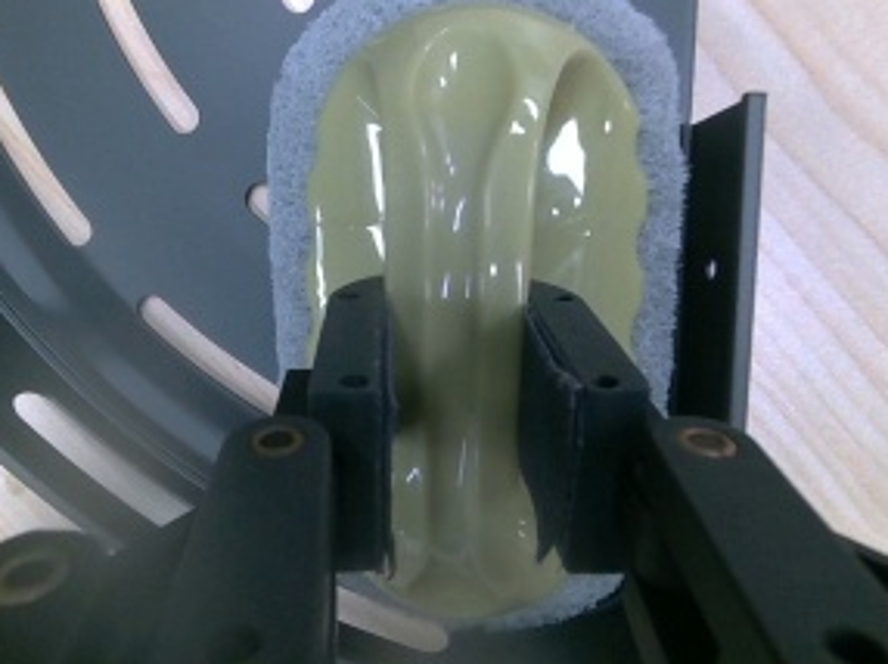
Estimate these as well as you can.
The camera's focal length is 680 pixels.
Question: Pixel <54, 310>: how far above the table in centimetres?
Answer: 0.0 cm.

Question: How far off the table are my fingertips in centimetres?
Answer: 5.5 cm.

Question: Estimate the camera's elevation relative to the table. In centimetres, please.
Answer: 16.6 cm.

